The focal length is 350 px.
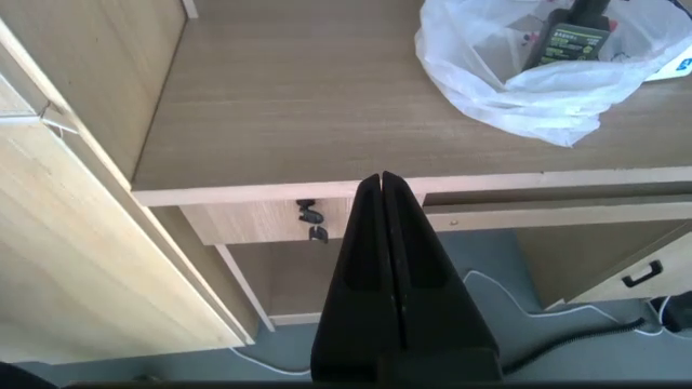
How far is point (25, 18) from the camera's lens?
0.23 metres

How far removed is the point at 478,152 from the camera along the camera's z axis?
1.300ft

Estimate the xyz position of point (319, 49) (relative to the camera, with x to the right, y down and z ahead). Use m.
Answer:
(-0.034, -0.215, 0.501)

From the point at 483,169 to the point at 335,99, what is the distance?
195 mm

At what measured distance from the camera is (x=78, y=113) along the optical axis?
0.28 meters

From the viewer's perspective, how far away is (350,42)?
0.51 metres

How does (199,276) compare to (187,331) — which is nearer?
(199,276)

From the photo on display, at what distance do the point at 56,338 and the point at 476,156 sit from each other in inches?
30.45

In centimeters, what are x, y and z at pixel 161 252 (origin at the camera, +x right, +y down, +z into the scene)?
(-22.0, 6.3, 42.5)

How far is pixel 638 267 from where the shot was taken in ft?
2.31

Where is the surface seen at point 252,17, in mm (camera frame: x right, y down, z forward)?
(-140, -282, 542)

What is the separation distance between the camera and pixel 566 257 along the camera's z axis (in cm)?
88.5

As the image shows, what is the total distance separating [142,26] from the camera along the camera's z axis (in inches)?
15.27

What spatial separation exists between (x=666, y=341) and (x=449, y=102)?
104.7 cm

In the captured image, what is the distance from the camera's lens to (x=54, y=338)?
63.5 centimetres

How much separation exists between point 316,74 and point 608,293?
855mm

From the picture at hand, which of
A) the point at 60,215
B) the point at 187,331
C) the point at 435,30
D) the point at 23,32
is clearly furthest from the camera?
the point at 187,331

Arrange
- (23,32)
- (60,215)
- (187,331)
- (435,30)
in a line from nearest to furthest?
(23,32) → (60,215) → (435,30) → (187,331)

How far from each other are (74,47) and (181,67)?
0.636 feet

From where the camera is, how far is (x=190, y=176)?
0.36 meters

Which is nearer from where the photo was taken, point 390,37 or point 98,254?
point 98,254

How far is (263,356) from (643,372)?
3.279ft

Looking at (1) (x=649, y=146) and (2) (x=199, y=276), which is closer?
(1) (x=649, y=146)
